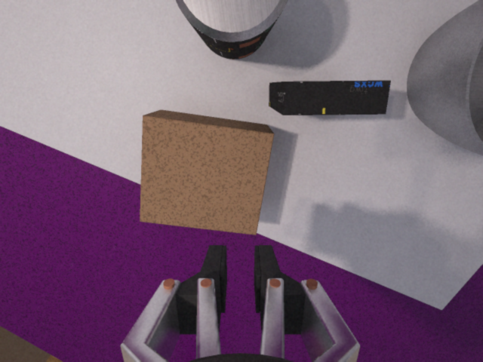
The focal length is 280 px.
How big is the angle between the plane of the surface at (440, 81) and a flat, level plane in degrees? 86 degrees
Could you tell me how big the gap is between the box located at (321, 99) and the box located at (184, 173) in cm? 1.8cm
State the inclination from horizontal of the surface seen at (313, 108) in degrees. 0 degrees
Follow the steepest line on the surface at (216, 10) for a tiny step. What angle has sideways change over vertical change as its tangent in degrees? 90 degrees
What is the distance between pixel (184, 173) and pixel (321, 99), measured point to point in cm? 12.7cm
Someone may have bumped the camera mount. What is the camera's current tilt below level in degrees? 71 degrees
